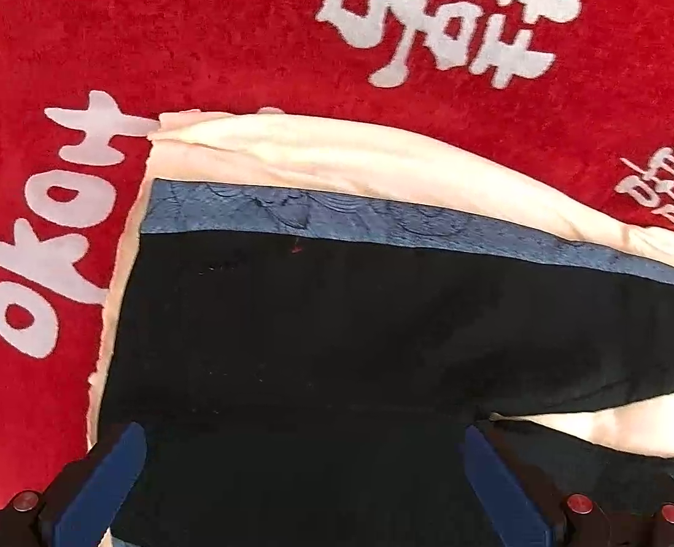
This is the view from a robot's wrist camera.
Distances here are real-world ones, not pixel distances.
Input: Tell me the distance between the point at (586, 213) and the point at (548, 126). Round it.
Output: Approx. 13 cm.
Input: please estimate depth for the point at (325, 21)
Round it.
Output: Approx. 25 cm.
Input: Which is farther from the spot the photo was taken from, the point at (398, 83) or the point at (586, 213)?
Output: The point at (586, 213).
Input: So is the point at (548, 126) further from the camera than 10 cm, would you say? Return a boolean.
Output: True
